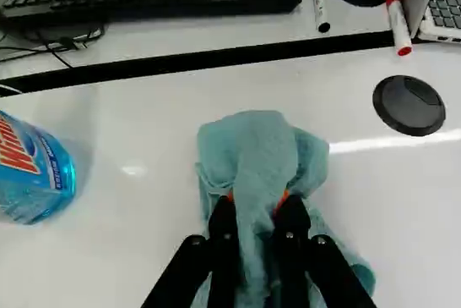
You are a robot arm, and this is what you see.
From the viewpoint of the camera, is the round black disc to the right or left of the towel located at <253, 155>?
right
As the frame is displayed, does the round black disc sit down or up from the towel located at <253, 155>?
up
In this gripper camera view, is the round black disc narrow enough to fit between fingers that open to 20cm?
yes
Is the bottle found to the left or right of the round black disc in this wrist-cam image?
left
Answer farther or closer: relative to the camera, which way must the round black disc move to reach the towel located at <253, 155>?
closer
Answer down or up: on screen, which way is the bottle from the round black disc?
down
